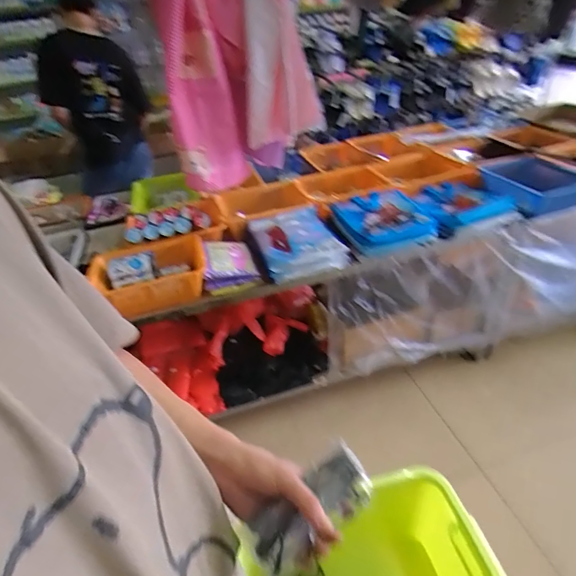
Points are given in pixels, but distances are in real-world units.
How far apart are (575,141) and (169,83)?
6.316ft

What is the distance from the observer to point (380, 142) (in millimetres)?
2407

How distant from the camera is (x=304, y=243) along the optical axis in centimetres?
142.4

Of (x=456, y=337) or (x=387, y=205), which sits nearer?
(x=387, y=205)

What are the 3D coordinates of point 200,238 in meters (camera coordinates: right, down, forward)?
(-0.327, -0.185, 1.460)

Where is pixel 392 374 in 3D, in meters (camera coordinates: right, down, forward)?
(0.536, 0.445, 2.003)

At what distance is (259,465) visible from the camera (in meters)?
0.420

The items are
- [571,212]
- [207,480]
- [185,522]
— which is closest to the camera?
[185,522]

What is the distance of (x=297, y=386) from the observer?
167.9 centimetres

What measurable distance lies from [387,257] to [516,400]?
100.0 cm

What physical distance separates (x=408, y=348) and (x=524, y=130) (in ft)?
4.732

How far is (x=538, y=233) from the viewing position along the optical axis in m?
1.626

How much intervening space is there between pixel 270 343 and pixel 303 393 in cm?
25.5

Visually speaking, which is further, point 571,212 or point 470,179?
point 470,179

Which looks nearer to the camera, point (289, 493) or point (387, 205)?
point (289, 493)

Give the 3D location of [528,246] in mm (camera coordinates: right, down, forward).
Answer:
(1027, -175, 1666)

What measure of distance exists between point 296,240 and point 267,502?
45.25 inches

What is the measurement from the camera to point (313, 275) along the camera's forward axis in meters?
1.326

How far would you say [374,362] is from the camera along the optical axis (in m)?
1.860

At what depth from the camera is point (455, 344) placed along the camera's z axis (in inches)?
72.24

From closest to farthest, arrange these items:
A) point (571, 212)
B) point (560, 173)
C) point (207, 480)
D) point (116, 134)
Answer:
point (207, 480)
point (571, 212)
point (560, 173)
point (116, 134)

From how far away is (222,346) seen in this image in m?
1.737

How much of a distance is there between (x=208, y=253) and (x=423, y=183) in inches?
46.74
